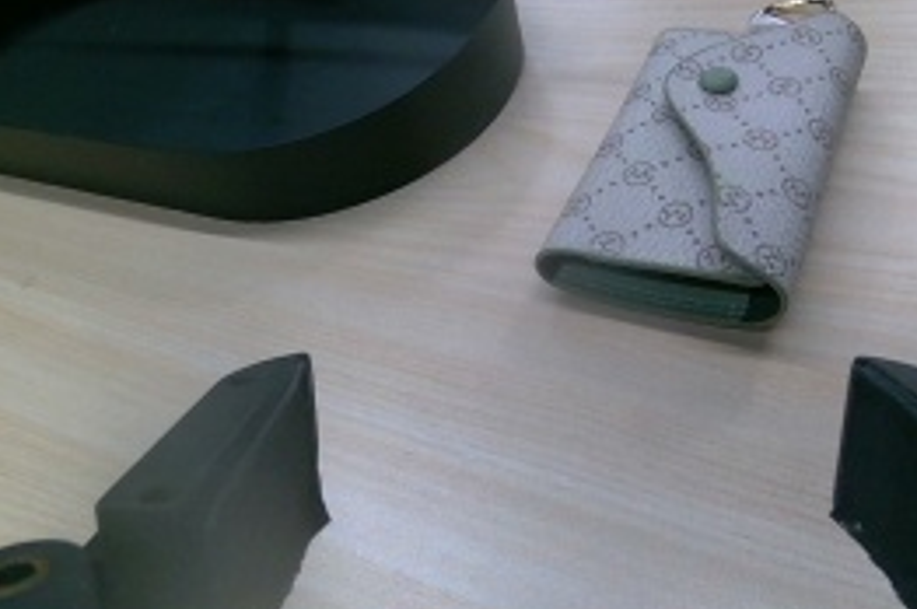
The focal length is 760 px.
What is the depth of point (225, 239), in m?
0.251
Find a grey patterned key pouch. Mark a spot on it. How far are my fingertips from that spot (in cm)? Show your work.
Where the fingertips would meet: at (570, 397), depth ≈ 11.2 cm
Grey patterned key pouch: at (677, 239), depth ≈ 18.5 cm
Forward = object depth - fingertip depth = 18.5 - 11.2 = 7.3 cm
Right of the fingertips ≈ 3.2 cm
Down from the fingertips ≈ -3.4 cm
Total distance = √(forward² + right² + down²) = √(7.3² + 3.2² + (-3.4)²) = 8.7 cm
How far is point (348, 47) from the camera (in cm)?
30.8
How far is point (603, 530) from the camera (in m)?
0.165
